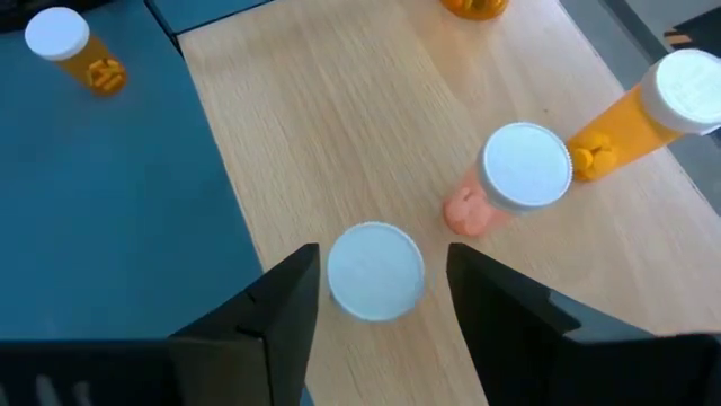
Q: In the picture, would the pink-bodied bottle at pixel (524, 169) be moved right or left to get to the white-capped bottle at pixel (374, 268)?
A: left
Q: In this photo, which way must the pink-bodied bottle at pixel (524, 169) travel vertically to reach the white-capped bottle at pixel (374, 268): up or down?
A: down
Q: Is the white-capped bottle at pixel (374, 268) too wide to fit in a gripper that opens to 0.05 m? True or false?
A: false
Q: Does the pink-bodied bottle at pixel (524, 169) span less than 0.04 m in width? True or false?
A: true
